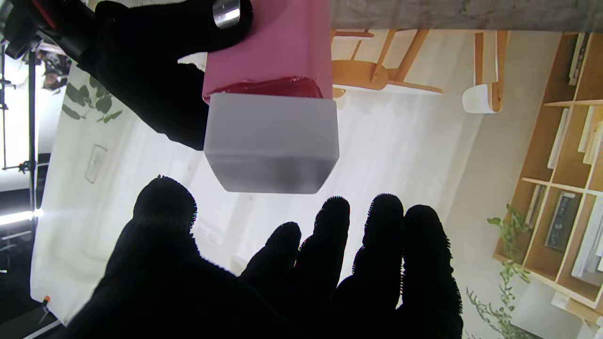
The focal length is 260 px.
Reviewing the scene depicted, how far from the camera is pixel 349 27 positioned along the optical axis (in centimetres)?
51.9

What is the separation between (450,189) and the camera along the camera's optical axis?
38.7 cm

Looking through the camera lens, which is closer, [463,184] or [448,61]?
[463,184]

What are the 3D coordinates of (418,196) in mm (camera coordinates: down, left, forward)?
(37, -195, 406)

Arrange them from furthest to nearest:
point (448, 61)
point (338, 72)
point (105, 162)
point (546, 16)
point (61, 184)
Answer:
point (61, 184), point (105, 162), point (338, 72), point (448, 61), point (546, 16)

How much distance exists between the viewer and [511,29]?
393 millimetres

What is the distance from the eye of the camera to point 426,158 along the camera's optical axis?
411 mm

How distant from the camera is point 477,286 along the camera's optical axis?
353 millimetres

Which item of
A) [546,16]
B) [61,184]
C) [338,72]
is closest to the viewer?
[546,16]

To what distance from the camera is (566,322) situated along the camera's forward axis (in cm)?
31.0

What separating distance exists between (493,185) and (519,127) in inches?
3.57

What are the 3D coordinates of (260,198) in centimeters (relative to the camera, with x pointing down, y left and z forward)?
(5.5, 7.3, 55.4)

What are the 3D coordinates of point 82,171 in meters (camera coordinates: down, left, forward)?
(-0.007, 0.771, 0.925)

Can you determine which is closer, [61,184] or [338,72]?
[338,72]

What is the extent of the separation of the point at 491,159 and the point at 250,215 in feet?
1.44

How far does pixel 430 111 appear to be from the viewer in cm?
42.4

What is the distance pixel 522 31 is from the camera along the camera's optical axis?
387 mm

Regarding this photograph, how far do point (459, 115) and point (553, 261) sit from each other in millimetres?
229

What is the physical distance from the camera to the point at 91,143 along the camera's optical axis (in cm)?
92.4

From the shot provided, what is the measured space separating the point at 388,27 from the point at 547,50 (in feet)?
0.80

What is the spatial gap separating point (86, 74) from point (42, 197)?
1.737 ft

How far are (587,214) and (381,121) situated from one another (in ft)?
0.96

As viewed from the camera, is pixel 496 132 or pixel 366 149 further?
pixel 366 149
